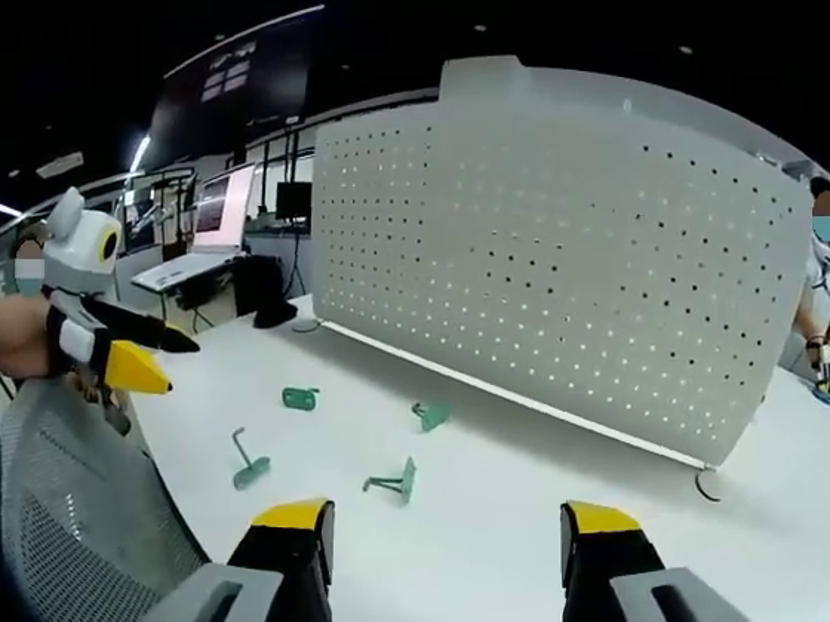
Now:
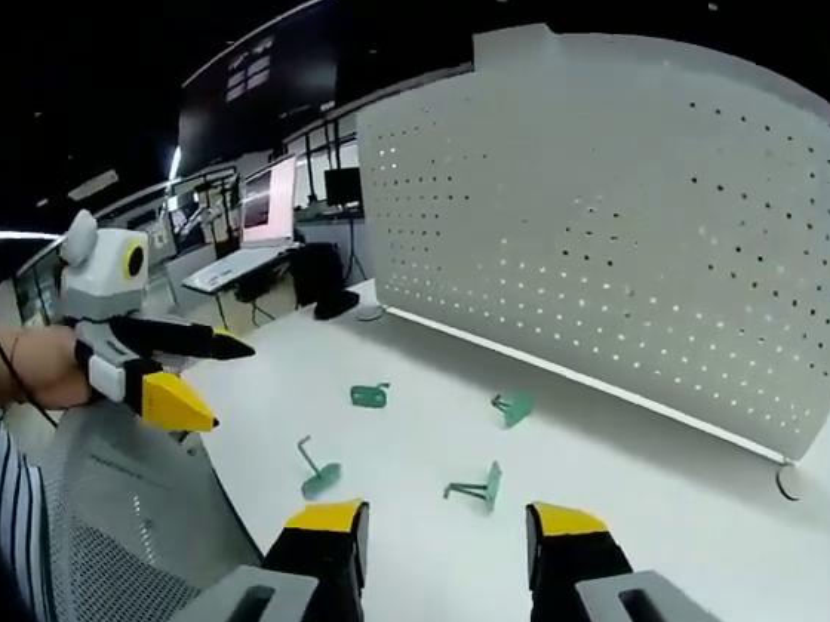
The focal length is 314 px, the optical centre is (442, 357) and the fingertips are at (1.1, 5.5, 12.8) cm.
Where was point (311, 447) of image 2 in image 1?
[244, 440]
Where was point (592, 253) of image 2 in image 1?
[533, 281]
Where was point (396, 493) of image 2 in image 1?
[319, 485]
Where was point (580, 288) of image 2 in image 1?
[518, 312]
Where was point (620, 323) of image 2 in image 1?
[554, 346]
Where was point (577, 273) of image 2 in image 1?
[516, 298]
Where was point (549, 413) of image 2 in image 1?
[464, 421]
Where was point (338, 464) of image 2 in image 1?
[268, 458]
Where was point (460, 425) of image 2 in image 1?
[379, 429]
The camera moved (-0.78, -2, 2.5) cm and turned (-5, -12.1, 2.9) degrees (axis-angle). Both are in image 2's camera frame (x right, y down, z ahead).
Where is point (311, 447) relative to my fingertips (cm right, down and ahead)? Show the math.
Match in image 1: (244, 440)
Lens distortion: too large to triangulate
Depth: about 29.5 cm
Right of the camera: about -13.6 cm
Down from the camera: about 9.3 cm
From the fingertips = (right, down, depth) - fingertips = (-13.6, 9.3, 29.5) - (1.1, 5.5, 12.8) = (-14.7, 3.8, 16.7) cm
Between the fingers? no
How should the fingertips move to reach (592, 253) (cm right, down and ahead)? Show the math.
Match in image 1: (533, 281)
Lens distortion: too large to triangulate
Depth: about 28.4 cm
Right of the camera: about 15.3 cm
Down from the camera: about -10.7 cm
From the fingertips = (right, down, depth) - fingertips = (15.3, -10.7, 28.4) - (1.1, 5.5, 12.8) = (14.2, -16.2, 15.6) cm
Between the fingers? no
